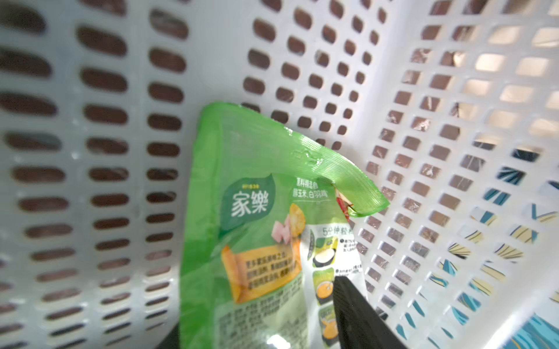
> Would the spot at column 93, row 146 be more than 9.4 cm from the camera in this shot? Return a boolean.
False
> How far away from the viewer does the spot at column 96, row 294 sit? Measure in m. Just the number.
0.086
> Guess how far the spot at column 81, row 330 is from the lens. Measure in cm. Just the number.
8.9
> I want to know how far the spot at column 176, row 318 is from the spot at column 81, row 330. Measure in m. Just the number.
0.043
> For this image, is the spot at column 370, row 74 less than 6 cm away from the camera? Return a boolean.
False
